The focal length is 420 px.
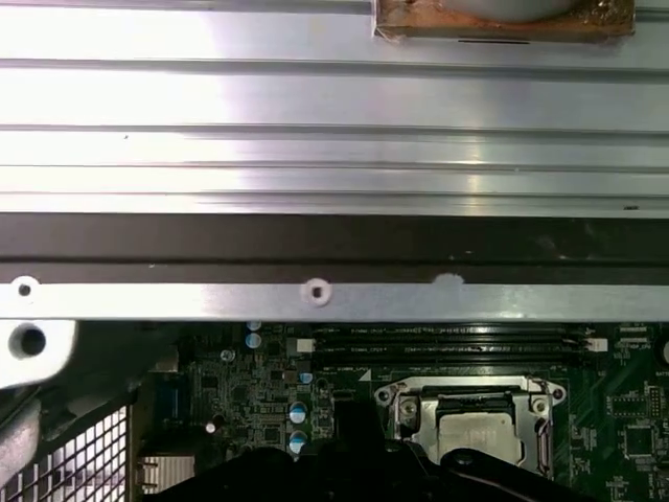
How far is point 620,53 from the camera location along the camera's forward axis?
0.26 meters

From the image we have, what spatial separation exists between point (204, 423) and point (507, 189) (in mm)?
223

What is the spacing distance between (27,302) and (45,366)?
12 mm

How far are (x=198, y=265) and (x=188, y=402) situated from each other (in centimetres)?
16.8

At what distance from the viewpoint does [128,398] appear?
0.18 metres

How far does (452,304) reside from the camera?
72 millimetres

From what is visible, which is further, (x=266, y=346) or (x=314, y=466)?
(x=266, y=346)

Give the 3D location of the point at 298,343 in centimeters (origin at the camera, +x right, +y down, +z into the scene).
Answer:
(-1.6, 4.3, 20.1)

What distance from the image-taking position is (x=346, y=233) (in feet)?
0.23

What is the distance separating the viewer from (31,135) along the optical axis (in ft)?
0.80

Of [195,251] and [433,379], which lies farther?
[433,379]

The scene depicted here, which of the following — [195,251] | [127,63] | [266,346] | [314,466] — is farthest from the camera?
[127,63]

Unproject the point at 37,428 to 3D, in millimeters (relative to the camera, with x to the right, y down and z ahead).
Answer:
(-61, 36, 84)

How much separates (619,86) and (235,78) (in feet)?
0.79

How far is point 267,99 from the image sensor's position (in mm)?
250

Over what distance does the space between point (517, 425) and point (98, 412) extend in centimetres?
19.4

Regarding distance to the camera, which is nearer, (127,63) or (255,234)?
(255,234)

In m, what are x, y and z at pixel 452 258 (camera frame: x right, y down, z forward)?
(0.020, 0.001, 0.071)

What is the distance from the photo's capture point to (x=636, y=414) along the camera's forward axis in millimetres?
222

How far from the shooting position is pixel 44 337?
7.4 centimetres

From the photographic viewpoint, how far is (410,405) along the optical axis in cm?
21.2

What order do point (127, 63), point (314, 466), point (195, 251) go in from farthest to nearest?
point (127, 63) > point (314, 466) > point (195, 251)
